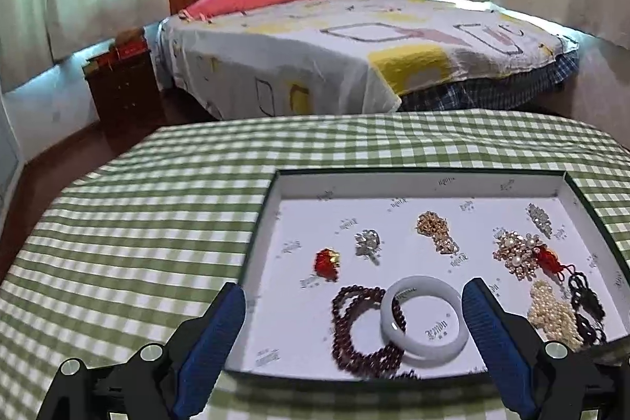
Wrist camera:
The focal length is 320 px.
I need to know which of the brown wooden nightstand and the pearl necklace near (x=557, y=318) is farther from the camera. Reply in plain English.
As for the brown wooden nightstand and the pearl necklace near (x=557, y=318), the farther away is the brown wooden nightstand.
